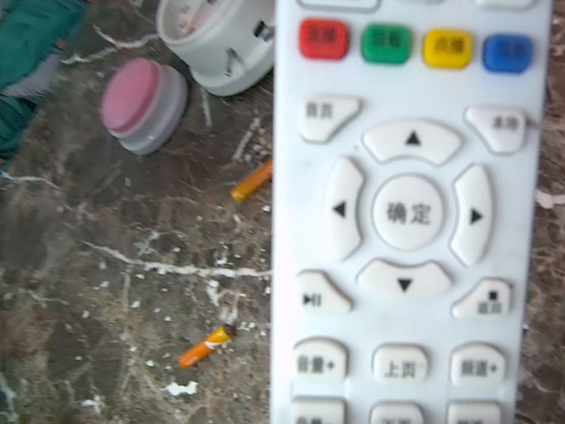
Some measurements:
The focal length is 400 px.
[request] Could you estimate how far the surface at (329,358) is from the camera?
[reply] 6.9 centimeters
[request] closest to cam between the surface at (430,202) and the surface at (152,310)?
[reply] the surface at (430,202)
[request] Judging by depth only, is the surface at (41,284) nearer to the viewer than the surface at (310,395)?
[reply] no
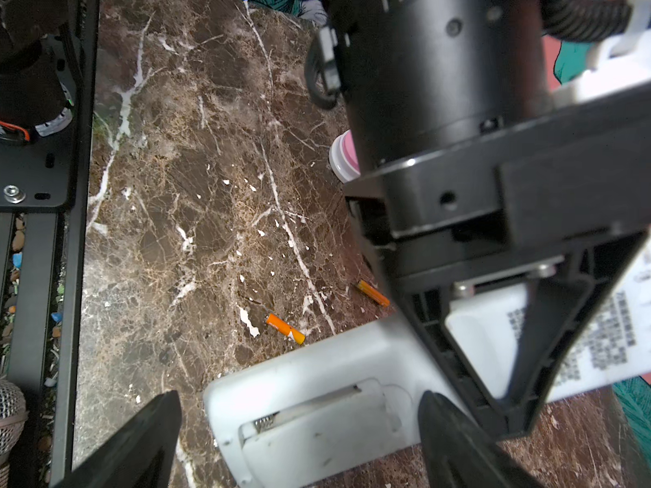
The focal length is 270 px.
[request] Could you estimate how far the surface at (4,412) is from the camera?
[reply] 14.3 centimeters
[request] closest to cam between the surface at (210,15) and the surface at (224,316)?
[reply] the surface at (224,316)
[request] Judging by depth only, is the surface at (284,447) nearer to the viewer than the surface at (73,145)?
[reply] yes
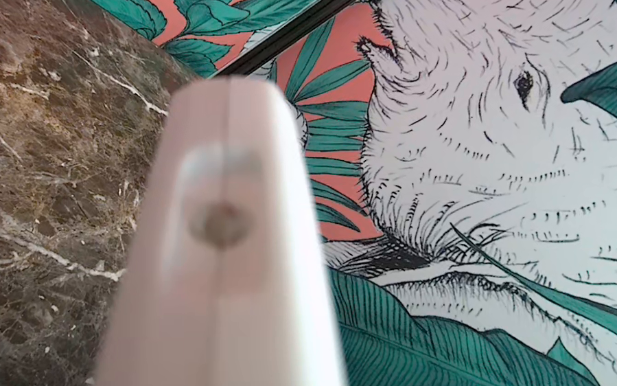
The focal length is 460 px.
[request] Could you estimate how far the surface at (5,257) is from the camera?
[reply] 29.5 centimeters
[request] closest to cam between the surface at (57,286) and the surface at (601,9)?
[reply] the surface at (57,286)
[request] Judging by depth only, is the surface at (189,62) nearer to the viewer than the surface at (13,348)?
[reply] no
